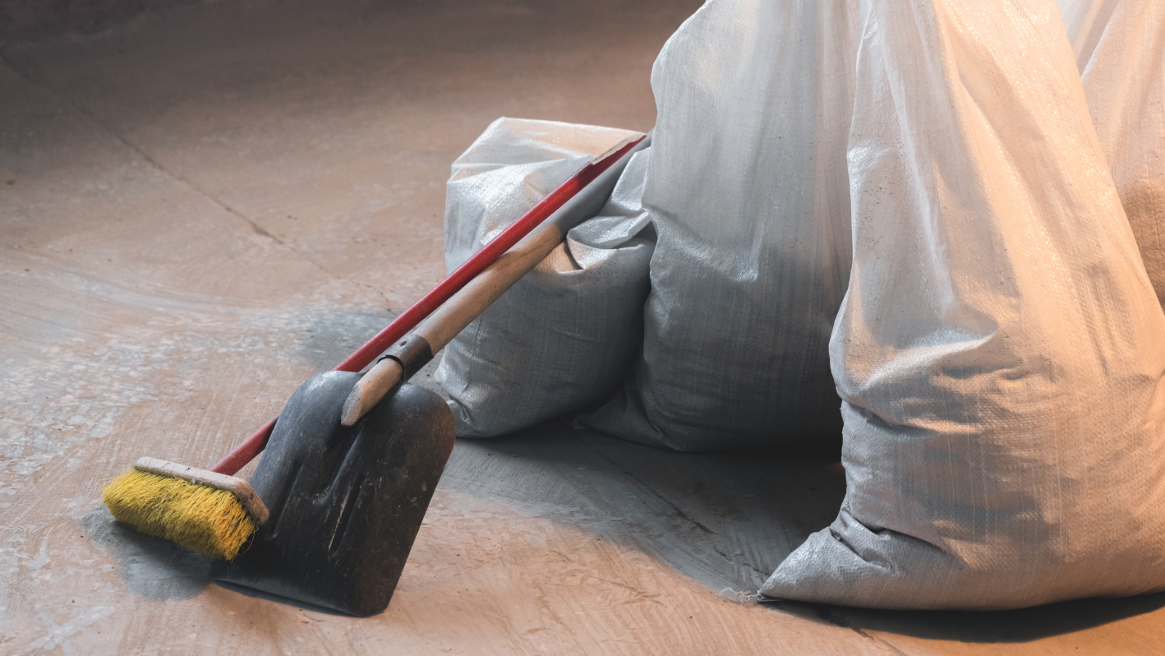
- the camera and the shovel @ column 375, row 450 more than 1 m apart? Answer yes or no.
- Yes
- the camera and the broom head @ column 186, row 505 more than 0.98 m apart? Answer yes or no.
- Yes
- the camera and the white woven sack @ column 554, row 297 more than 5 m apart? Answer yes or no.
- No
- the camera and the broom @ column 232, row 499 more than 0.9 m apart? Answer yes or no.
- Yes
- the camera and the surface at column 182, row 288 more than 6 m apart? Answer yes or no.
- No
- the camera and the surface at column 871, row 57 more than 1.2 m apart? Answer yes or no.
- Yes
